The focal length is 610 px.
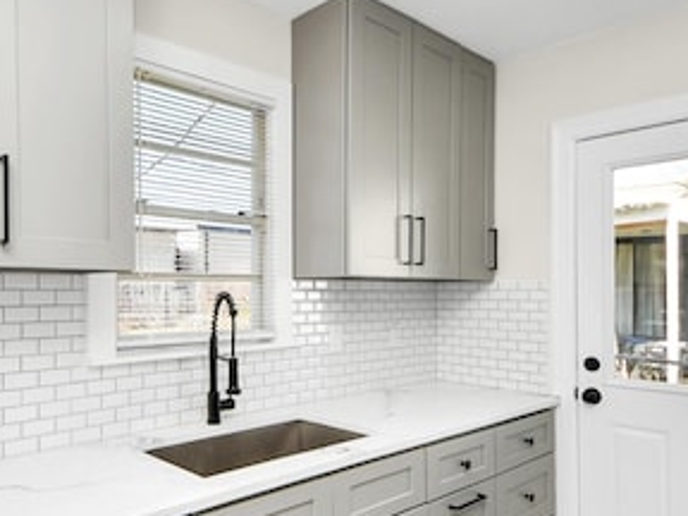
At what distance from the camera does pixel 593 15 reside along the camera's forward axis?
2.74 metres

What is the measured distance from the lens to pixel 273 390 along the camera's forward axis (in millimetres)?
2460

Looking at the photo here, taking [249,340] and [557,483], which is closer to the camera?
[249,340]

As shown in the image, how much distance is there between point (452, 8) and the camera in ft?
8.51

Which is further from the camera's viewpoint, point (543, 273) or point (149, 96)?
point (543, 273)

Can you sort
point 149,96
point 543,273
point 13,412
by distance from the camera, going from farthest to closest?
point 543,273 → point 149,96 → point 13,412

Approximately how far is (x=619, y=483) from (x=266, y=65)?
229 centimetres

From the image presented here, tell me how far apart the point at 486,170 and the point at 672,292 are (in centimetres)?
95

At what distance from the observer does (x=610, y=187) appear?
2.85 m

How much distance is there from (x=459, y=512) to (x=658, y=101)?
182 centimetres

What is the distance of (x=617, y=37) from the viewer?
9.36 ft

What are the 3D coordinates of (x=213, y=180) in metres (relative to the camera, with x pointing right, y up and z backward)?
(-0.53, 0.30, -2.36)

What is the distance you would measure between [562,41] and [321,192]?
1.39 meters

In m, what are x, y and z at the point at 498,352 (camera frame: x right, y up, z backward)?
(0.71, -0.46, -3.14)

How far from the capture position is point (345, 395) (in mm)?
2791

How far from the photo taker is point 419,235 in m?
2.69

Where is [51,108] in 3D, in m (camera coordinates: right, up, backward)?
(-0.73, 0.37, -1.43)

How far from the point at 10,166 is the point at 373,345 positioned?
1.95 m

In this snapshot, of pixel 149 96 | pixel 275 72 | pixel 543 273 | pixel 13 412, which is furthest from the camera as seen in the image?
pixel 543 273

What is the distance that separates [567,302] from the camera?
9.62 ft

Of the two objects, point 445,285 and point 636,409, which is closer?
point 636,409

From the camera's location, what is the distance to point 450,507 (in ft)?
7.31

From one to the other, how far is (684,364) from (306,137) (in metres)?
1.75
